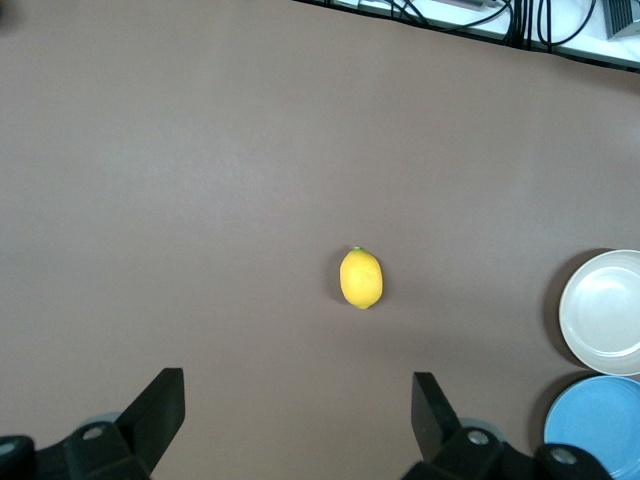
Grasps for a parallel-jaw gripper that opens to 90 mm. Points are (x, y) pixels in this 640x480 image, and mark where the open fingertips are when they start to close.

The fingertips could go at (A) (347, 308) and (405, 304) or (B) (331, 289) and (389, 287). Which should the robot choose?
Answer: B

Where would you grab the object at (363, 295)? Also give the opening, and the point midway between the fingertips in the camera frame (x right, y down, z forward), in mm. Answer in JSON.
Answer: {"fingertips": [[334, 277], [386, 276]], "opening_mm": 80, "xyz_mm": [57, 50, 588]}

